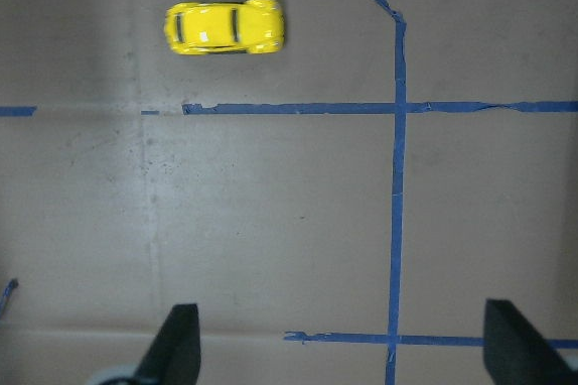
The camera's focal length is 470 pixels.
With the gripper as reference, the yellow beetle car at <197, 29> sits to the left.
In the pointing direction, the distance still to close between the jaws and the yellow beetle car at <197, 29> is 27.7 centimetres.
In my own camera frame, to point at the yellow beetle car at <197, 29> I have to go up.
